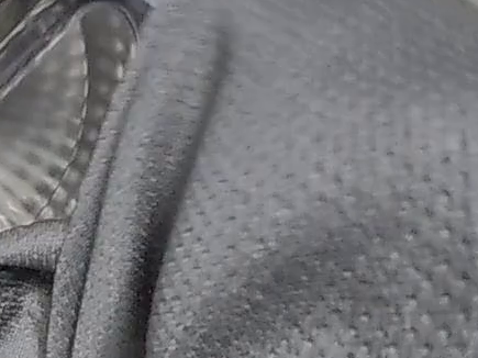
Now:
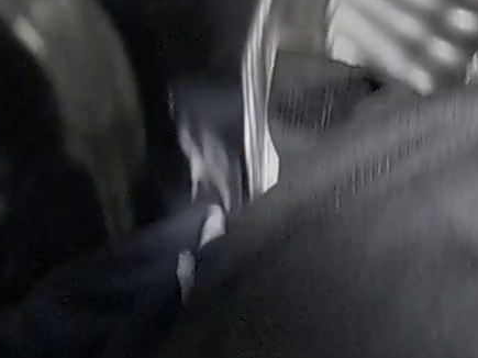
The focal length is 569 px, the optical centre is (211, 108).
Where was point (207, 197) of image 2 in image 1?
out of view
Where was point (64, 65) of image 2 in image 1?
out of view
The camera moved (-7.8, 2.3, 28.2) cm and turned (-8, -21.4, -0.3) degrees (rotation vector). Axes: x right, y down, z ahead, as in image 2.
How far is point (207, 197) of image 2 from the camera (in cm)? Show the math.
Same point in image 1: out of view, so can't triangulate
Depth by eye ≈ 21.0 cm
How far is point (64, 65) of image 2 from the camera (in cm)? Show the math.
Same point in image 1: out of view, so can't triangulate
Depth by eye ≈ 18.2 cm
